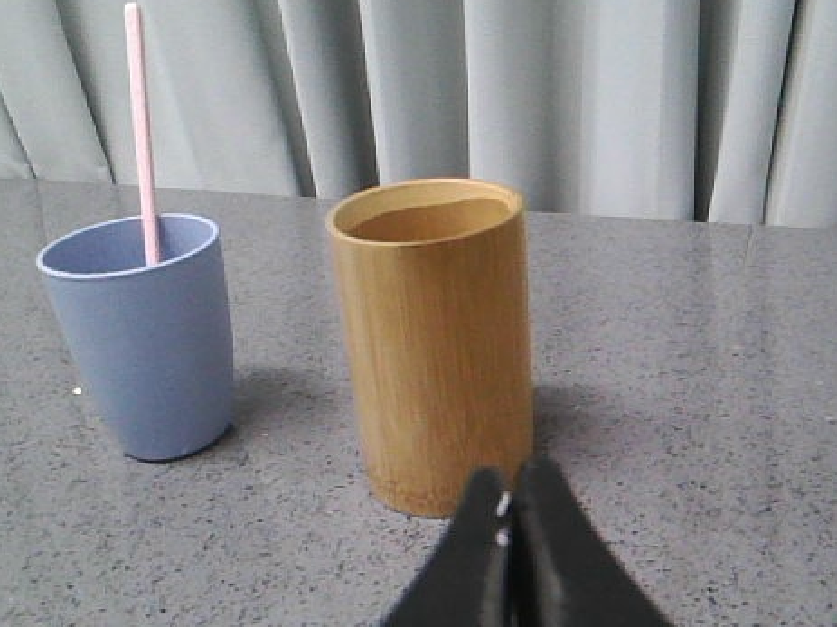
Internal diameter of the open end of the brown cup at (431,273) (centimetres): 7.6
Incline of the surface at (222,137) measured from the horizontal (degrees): 87
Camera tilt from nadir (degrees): 64
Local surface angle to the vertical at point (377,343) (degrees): 2
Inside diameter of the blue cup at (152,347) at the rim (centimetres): 7.4
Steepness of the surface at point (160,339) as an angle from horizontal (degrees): 82
